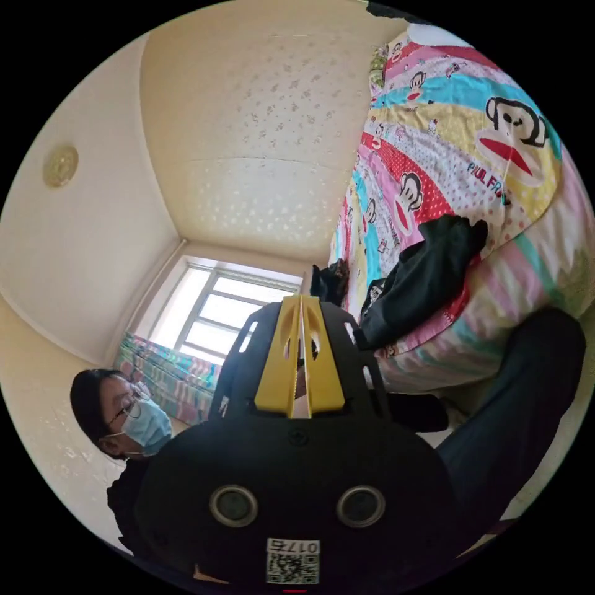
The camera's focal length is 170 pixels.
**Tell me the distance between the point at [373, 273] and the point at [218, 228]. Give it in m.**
2.30

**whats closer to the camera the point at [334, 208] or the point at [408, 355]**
point at [408, 355]

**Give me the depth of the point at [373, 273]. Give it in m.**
0.58

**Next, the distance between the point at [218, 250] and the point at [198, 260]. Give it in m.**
0.38

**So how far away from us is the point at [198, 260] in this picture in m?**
2.42

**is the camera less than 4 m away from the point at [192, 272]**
Yes.

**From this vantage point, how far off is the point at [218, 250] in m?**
2.44

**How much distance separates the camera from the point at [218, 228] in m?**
2.16

